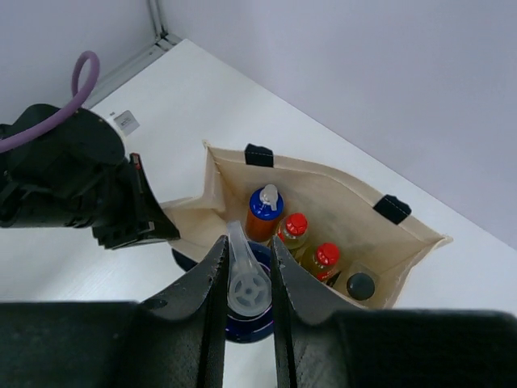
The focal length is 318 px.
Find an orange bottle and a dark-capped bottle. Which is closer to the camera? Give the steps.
Orange bottle: at (248, 294), depth ≈ 13.8 cm
Dark-capped bottle: at (361, 284), depth ≈ 42.6 cm
Depths: 13.8 < 42.6
Answer: orange bottle
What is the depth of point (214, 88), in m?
0.777
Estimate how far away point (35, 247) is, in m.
0.582
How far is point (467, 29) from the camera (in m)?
0.429
